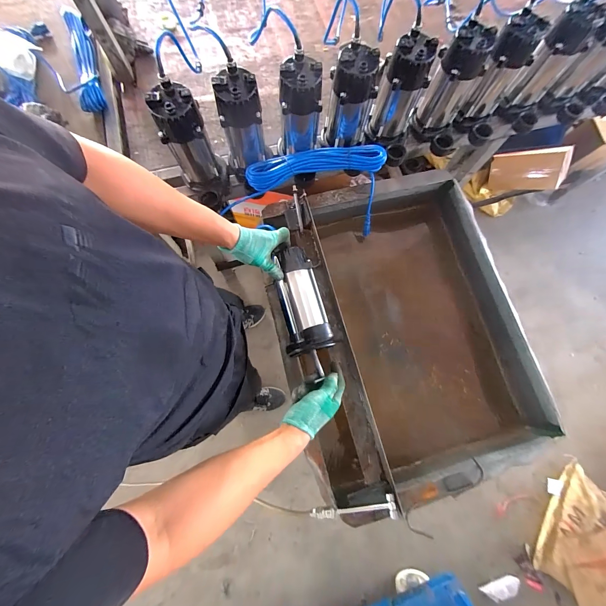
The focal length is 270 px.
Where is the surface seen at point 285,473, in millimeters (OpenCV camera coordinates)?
(-80, 796, 1275)

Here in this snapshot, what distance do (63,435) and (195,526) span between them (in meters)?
0.245

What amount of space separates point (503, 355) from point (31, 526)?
0.933m

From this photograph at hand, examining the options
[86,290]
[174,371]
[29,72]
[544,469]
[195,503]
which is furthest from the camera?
[544,469]

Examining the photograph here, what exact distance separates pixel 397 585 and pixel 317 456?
1002 millimetres

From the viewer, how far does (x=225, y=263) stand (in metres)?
1.225

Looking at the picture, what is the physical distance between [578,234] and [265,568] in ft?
7.509

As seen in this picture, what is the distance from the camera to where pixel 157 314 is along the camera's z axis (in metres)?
0.296

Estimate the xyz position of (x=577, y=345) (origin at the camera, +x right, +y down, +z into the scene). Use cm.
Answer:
(140.6, 21.8, 140.3)

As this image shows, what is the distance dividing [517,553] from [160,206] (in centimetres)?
186.3

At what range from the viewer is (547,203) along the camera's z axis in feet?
5.031

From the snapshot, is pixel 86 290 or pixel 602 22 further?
pixel 602 22

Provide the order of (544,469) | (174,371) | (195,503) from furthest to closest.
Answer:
1. (544,469)
2. (195,503)
3. (174,371)

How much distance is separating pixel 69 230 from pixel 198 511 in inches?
14.00

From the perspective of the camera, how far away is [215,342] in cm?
41.1

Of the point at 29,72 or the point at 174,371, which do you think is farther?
the point at 29,72

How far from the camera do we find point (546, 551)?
114.0 centimetres

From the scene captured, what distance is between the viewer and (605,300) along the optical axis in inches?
56.84

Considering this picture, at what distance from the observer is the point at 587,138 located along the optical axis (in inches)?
57.75

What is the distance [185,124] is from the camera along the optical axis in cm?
53.7

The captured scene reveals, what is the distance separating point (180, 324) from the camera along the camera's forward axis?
12.98 inches

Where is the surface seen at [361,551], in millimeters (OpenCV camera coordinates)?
(266, 1125, 1241)
